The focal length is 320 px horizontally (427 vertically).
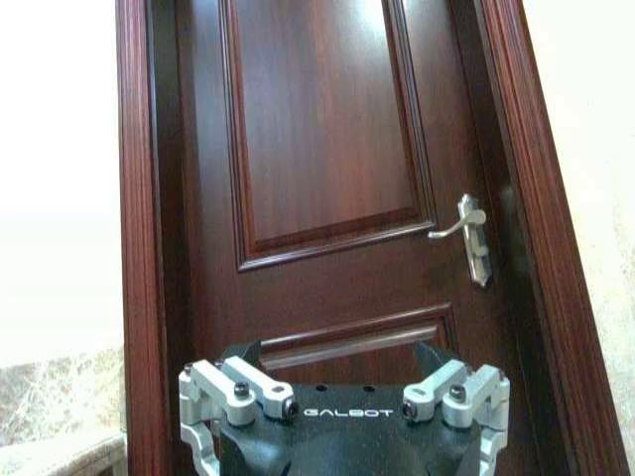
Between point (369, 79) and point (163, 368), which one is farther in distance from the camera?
point (369, 79)

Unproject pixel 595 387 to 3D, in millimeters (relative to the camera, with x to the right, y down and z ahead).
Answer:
(430, 173, 501)

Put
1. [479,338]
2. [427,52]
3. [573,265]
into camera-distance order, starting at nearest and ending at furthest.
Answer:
[573,265] < [479,338] < [427,52]

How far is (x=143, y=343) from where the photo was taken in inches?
23.66

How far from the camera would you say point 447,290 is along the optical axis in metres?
0.653

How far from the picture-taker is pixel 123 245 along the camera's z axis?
636 millimetres

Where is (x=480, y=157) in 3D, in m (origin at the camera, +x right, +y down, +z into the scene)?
(0.338, -0.132, 0.681)

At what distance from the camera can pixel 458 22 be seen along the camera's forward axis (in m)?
0.719

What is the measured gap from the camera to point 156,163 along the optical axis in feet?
2.172

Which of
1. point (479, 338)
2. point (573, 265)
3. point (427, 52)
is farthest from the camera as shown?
point (427, 52)

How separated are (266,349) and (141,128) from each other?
1.424 ft

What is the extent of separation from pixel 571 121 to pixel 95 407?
0.945 m

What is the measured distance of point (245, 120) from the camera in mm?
767

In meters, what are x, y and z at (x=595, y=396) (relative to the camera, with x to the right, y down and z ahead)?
(0.429, 0.183, 0.500)

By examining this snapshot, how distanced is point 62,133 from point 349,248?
66.0 cm

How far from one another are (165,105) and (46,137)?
26.7cm

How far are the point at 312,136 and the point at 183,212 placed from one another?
31.9cm

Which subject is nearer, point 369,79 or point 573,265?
point 573,265

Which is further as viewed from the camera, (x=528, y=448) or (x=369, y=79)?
(x=369, y=79)

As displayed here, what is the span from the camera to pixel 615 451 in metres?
0.486

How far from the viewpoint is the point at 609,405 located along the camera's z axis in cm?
49.4

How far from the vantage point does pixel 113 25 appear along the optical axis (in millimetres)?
742

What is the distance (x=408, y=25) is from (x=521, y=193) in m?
0.395
